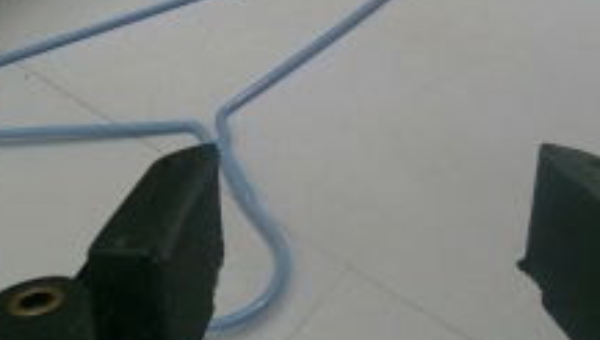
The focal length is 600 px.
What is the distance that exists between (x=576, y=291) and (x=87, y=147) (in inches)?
8.86

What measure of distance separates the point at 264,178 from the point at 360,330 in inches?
2.97

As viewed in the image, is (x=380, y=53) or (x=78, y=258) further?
(x=380, y=53)

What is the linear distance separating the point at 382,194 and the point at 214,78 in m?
0.10

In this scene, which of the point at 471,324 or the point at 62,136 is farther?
the point at 62,136

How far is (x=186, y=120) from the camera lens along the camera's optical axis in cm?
26.4

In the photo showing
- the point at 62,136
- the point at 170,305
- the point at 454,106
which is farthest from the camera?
the point at 62,136

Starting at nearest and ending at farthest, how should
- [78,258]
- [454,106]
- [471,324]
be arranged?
1. [471,324]
2. [78,258]
3. [454,106]

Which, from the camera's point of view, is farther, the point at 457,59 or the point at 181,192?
the point at 457,59

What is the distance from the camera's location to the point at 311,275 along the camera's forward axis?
0.693 ft

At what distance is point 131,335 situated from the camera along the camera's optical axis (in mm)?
74

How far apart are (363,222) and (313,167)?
0.03 m

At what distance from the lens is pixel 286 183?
9.37 inches

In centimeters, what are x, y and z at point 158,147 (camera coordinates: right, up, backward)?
(-6.0, 1.0, -26.0)

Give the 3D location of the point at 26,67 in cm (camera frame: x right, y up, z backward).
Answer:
(-13.9, 5.2, -30.9)

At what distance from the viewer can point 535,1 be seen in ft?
0.94

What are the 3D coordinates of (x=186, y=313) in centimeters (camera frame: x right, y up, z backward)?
(-1.5, -1.9, -8.2)

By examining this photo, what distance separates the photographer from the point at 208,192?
95 mm

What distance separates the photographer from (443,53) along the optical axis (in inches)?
10.73

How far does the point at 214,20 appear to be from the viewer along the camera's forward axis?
31.1cm

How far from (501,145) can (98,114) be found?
17.9 centimetres

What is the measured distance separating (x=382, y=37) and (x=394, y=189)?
0.09m

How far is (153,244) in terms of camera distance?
7.4cm
